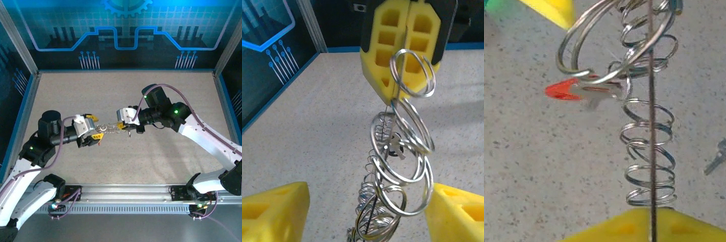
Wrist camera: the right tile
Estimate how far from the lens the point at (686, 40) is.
Approx. 48.6 cm
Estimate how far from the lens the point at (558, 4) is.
Approx. 11.0 cm
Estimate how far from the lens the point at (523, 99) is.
Approx. 41.0 cm
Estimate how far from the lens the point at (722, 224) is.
Approx. 39.4 cm
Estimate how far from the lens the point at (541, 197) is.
Approx. 37.3 cm
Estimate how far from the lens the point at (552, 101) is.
Approx. 41.6 cm
